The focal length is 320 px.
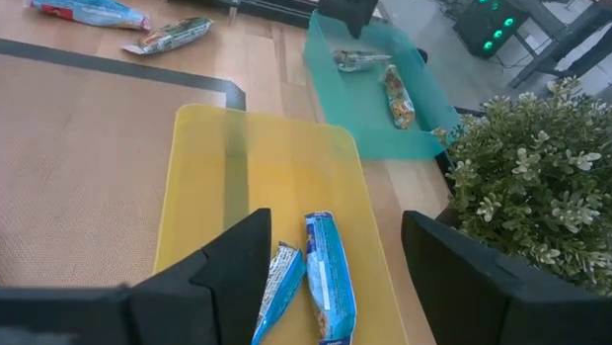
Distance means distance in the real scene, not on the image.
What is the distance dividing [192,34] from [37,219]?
310mm

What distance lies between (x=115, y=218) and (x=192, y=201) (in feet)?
0.227

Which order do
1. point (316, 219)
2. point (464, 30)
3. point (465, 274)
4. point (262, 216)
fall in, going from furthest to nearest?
point (464, 30) > point (316, 219) > point (262, 216) > point (465, 274)

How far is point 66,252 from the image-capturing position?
26.0 cm

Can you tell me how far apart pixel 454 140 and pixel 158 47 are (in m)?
0.389

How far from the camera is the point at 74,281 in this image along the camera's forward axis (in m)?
0.251

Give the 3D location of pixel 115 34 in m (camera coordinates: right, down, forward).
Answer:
(-0.257, -0.187, 0.422)

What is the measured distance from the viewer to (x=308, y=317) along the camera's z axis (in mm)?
295

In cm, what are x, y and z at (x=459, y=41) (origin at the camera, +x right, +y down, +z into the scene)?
(152.7, -130.6, 311.7)

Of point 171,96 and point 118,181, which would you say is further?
point 171,96

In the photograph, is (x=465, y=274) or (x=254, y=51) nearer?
(x=465, y=274)

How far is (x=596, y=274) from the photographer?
25.1cm

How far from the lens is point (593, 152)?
0.786ft

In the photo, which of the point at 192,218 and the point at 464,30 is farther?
the point at 464,30

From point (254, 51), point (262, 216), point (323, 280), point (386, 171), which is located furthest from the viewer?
point (254, 51)

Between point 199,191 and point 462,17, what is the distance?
3612 mm

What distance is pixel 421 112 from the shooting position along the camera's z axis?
53.5cm

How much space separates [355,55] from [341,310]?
1.385 feet

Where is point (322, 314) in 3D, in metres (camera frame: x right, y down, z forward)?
(0.014, 0.124, 0.277)

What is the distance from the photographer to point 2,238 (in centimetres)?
25.0

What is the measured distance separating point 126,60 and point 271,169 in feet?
0.772

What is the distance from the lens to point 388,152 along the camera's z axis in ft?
1.472

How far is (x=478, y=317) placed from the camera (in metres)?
0.065
